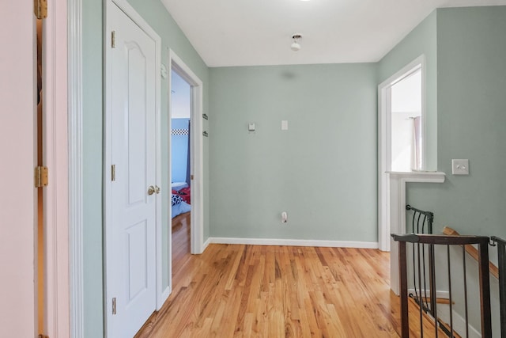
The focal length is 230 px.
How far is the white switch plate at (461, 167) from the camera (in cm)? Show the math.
Opposite edges: (451, 167), (469, 167)
True span ≈ 15.0 cm
Span in pixels = 469 - 451 = 18 px
Depth = focal length * true span / span in pixels = 230 * 15.0 / 18 = 191.7 cm
